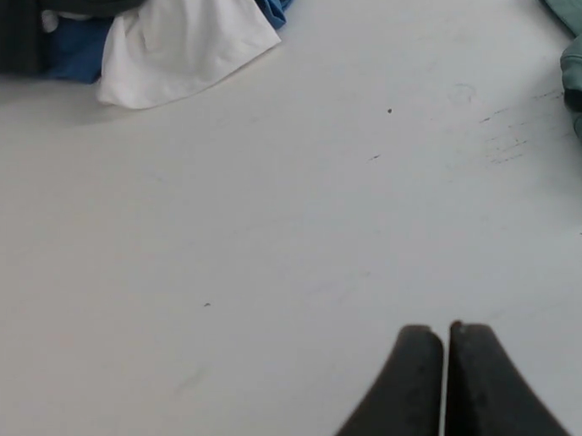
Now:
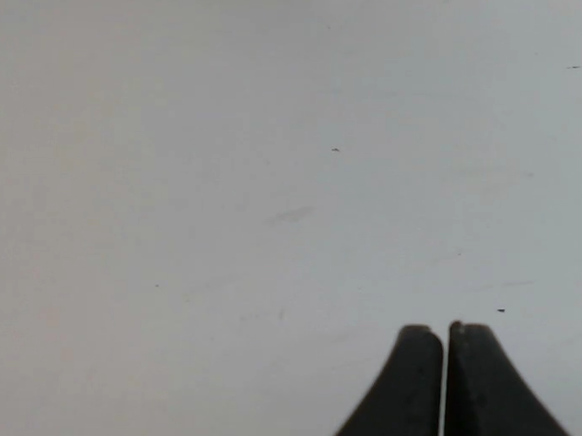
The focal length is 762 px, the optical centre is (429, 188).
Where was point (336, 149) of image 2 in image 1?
[205, 304]
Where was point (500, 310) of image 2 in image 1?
hidden
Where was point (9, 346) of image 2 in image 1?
out of view
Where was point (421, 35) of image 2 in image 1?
[242, 164]
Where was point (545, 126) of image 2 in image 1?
[365, 224]
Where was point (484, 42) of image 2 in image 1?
[296, 154]
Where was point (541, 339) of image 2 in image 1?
hidden
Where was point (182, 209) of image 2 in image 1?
[96, 407]
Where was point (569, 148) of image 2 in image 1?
[388, 239]
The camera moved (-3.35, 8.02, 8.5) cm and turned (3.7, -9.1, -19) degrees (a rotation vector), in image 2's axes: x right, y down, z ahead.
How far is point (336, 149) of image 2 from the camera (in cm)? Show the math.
Match in image 1: (205, 304)
Lens distortion: small
Without the rotation = (205, 304) rotated by (-3.7, 9.1, 19) degrees = (296, 291)
Disparity in y = 291 - 149 = 142 px
Pixels from centre = 291 - 188 = 103 px
Depth = (focal length * move down - pixels from centre * move ahead) / disparity = (762 * 8.02 - 103 * 8.5) / 142 = (6111.24 - 875.5) / 142 = 5235.74 / 142 = 36.9 cm
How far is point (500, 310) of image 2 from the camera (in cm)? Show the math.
Match in image 1: hidden, so can't triangulate
Depth by eye ≈ 29.0 cm
